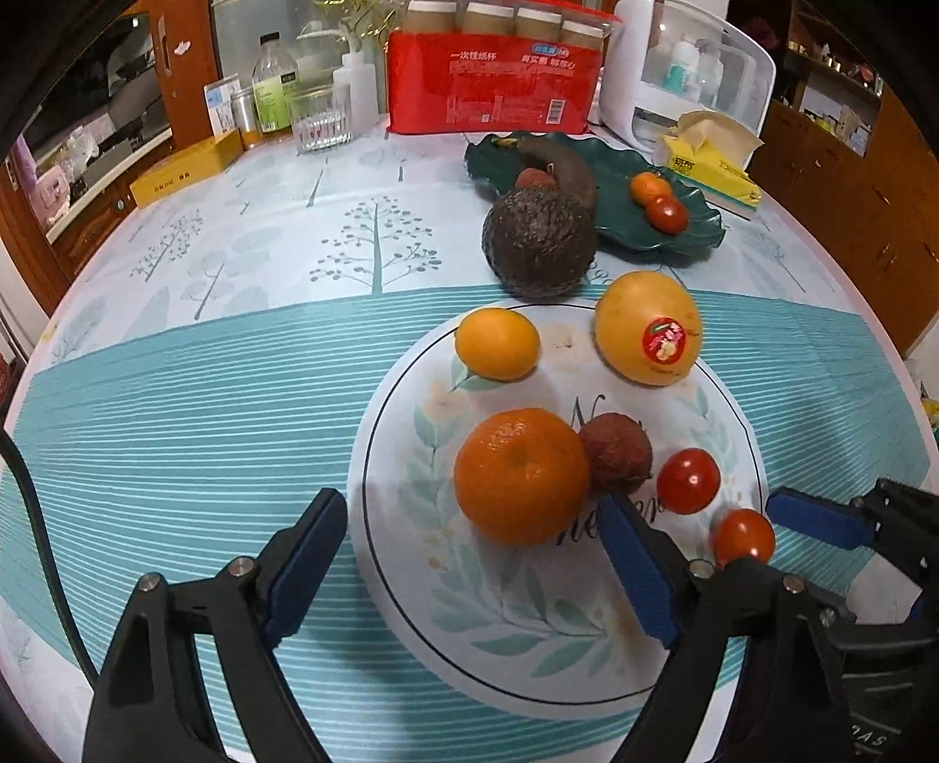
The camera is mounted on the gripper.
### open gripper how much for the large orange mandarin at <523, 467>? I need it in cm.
4.3 cm

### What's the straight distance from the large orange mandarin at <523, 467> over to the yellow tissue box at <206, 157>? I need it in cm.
56.8 cm

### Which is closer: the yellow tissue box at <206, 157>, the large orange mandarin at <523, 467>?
The large orange mandarin

